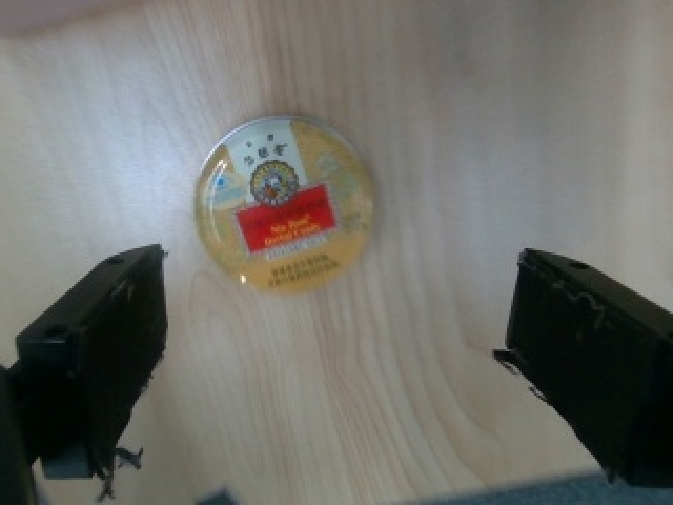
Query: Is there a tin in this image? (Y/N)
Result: Y
